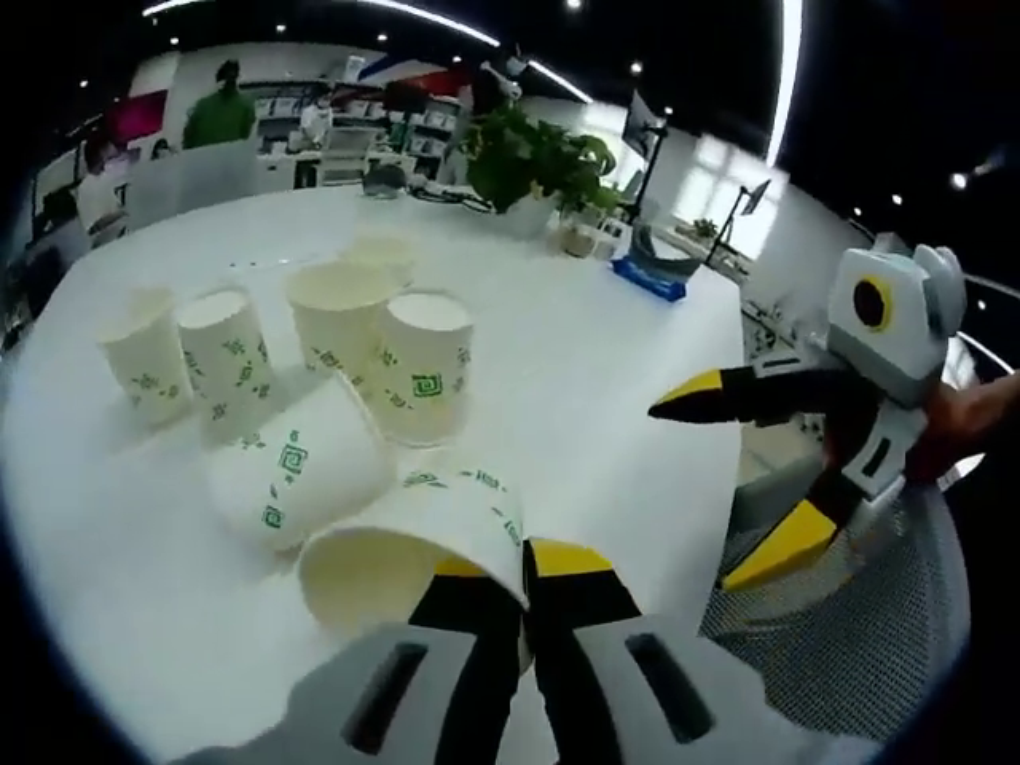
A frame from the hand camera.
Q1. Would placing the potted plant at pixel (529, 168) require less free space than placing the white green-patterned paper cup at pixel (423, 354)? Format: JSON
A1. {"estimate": "no"}

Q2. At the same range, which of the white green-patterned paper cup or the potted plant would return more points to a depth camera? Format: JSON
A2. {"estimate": "the potted plant"}

